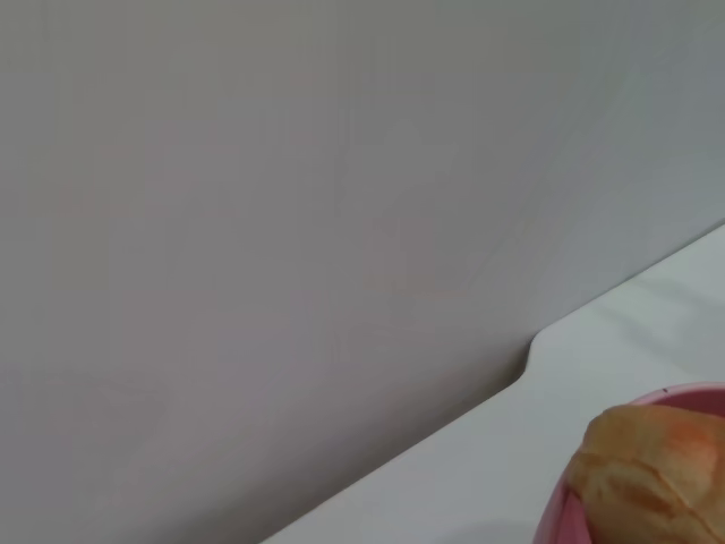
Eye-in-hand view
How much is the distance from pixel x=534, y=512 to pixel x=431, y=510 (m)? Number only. 0.05
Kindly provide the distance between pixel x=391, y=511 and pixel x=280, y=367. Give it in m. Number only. 0.10
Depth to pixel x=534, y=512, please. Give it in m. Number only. 0.36
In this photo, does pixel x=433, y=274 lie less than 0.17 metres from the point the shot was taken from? No.
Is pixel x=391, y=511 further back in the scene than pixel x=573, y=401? No.
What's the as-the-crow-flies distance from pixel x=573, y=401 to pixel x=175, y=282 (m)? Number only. 0.27
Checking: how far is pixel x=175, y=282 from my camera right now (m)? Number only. 0.27
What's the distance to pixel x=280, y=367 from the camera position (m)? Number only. 0.33
